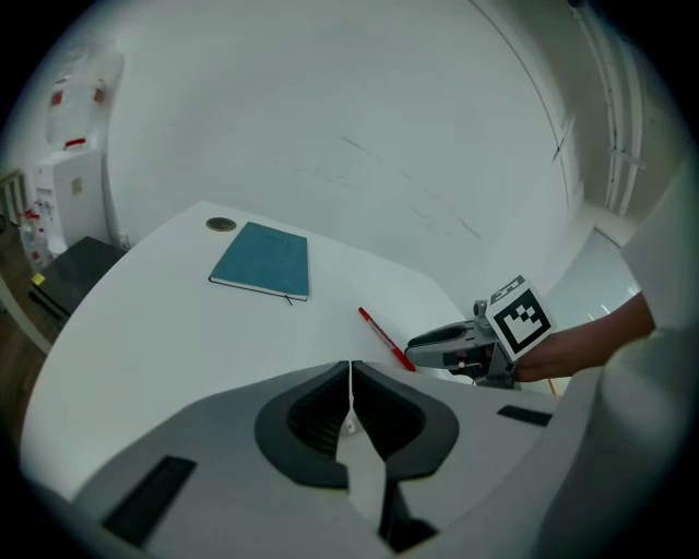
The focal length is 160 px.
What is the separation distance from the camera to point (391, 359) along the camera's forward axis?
24.4 centimetres

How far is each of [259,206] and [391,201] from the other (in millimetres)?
545

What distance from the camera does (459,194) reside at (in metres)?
0.684

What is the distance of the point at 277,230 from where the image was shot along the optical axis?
37.4cm

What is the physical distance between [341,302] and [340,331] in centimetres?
6.5

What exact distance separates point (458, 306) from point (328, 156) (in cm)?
149.1

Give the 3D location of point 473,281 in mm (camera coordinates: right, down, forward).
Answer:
(1006, 3, 1141)

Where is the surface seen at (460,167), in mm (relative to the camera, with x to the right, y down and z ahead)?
(525, -532, 595)

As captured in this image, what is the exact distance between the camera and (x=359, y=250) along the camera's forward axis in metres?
0.550

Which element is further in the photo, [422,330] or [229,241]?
[422,330]

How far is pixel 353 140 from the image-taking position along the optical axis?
49.2 centimetres

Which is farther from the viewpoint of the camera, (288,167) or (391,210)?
(391,210)

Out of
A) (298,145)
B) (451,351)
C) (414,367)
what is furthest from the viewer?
(298,145)

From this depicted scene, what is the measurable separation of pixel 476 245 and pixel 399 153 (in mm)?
791

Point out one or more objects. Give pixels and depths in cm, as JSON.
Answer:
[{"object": "teal notebook", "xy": [263, 261], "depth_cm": 26.7}]

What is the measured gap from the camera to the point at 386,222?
0.721 meters

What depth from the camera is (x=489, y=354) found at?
153 mm

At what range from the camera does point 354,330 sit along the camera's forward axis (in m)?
0.259
